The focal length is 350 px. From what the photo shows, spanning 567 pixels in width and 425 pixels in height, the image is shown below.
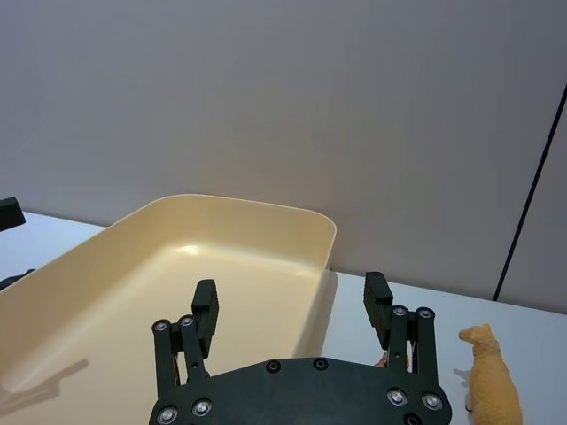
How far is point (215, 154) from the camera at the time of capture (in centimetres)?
44.5

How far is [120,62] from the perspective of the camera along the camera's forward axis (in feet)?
1.407

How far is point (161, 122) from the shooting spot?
448 mm

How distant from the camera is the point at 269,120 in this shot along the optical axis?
403mm

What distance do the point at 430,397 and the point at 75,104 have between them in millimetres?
538

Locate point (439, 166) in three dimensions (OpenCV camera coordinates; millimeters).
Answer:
(165, -49, 365)

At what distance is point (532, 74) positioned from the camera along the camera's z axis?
30.6 centimetres

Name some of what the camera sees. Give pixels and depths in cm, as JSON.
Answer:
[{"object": "tan toy animal", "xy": [492, 385], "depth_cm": 24.0}, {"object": "box", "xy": [310, 232], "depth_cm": 43.5}]

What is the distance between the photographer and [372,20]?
1.074 ft

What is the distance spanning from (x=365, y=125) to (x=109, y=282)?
0.332m

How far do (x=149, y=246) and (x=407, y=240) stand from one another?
322 millimetres

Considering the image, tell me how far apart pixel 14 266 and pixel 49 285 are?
0.642ft

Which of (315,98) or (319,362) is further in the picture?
(315,98)

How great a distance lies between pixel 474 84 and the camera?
0.323 m

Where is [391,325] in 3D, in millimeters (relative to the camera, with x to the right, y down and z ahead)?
(46, 48, 148)

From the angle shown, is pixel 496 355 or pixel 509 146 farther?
pixel 509 146

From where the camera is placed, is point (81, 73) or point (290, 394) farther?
point (81, 73)

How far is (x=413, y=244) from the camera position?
41.3 cm
